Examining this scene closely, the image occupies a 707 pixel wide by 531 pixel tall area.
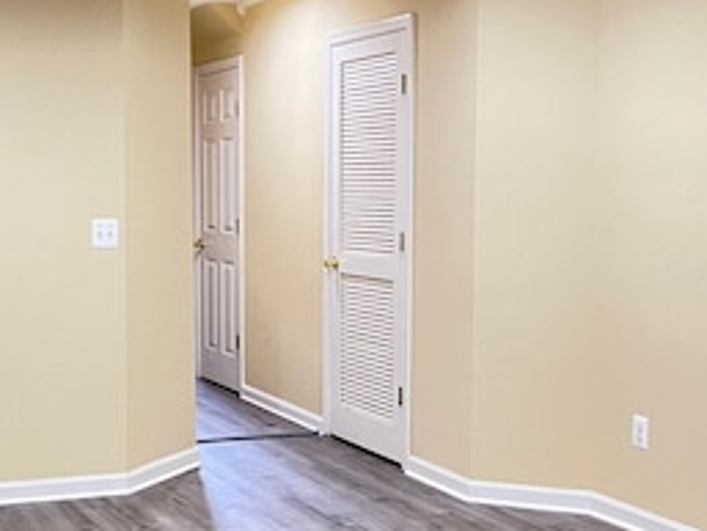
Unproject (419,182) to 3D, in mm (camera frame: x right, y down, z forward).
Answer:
(276, -358, 5455)

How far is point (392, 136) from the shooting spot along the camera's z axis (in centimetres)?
567

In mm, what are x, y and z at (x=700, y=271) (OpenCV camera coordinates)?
(1196, 20, 4540)

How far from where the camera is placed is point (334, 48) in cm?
614

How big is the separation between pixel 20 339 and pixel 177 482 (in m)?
0.98

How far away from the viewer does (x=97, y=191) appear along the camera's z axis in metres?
5.02

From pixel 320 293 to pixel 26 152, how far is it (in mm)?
1998

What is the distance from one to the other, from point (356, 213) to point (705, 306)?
1.95 meters

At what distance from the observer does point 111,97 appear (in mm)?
5027

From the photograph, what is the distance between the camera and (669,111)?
467cm

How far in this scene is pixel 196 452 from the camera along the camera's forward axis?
575 centimetres

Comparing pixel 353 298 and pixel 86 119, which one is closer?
pixel 86 119

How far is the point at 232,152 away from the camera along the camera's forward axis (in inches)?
290

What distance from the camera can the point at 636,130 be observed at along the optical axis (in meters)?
4.82

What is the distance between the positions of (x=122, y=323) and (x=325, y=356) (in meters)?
1.51

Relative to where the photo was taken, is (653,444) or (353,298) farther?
(353,298)

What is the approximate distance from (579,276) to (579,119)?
0.62 m

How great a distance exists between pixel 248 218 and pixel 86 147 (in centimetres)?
228

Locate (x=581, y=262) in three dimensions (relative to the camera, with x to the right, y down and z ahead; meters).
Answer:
(0.88, -0.01, 5.04)

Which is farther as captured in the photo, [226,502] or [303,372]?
[303,372]

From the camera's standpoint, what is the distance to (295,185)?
6.61m
